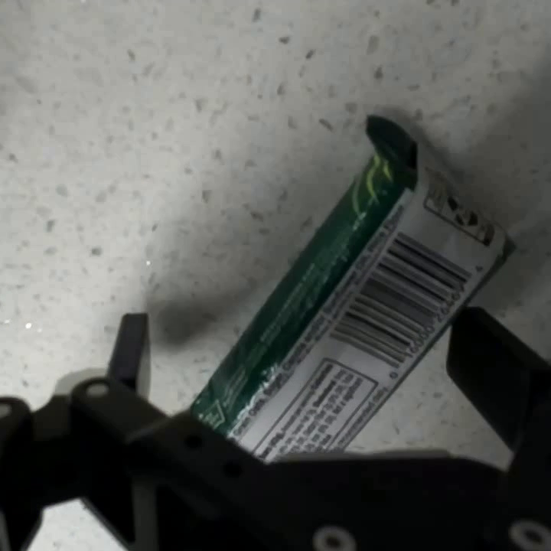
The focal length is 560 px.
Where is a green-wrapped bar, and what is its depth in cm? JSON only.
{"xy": [357, 306], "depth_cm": 14.3}
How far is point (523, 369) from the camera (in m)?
0.122
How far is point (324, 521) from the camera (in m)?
0.071
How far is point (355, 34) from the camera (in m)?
0.137
